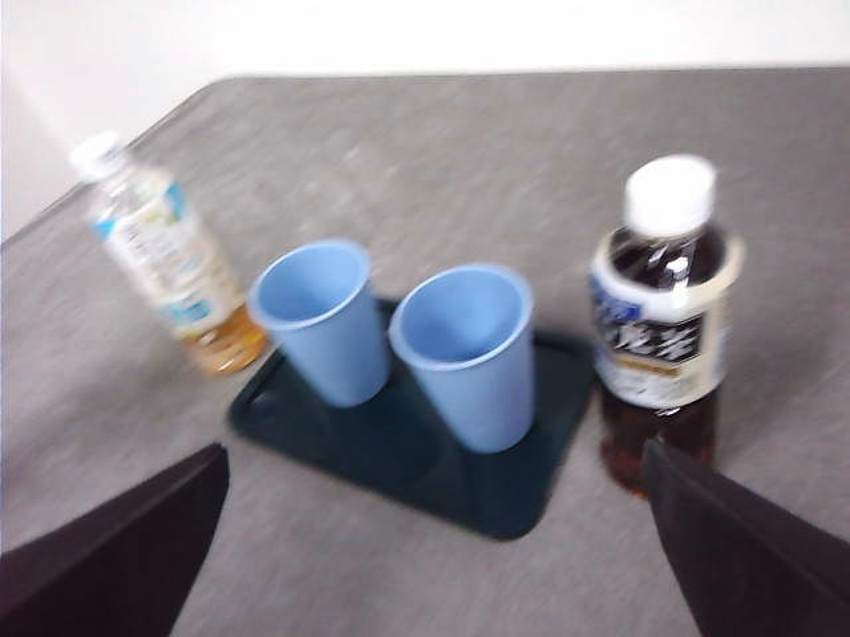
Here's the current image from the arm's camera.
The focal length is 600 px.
From the end effector fingertips to the pale tea at <166, 272> it is thirty-nine centimetres.
Measured along the approach axis, the fingertips are short of the tray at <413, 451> by twenty-six centimetres.
Along where the gripper points, the separation between its tips and the dark tea at <664, 325> is thirteen centimetres.
